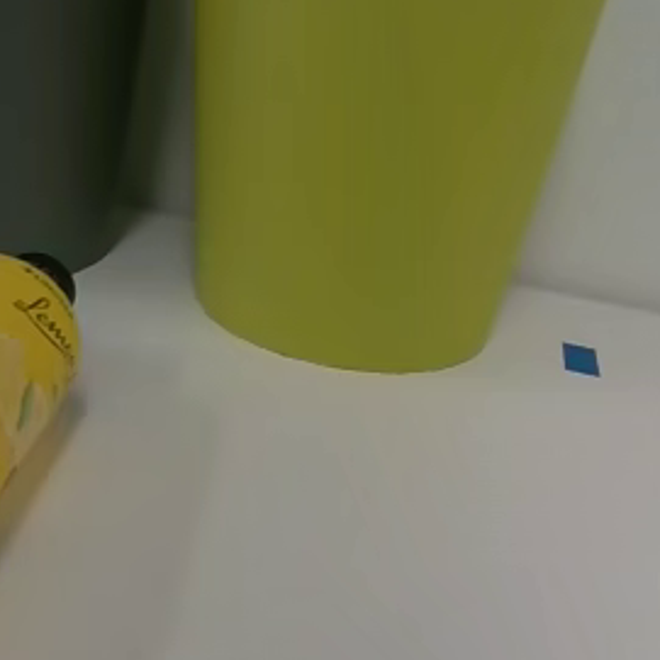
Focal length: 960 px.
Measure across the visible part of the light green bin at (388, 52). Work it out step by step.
True size ≈ 16.5 cm
Edge pixels: (195, 35), (558, 129)
Size in the image = √((558 - 195)² + (129 - 35)²) = 375 px
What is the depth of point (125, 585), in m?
0.286
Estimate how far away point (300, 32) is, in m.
0.373
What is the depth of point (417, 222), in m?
0.414
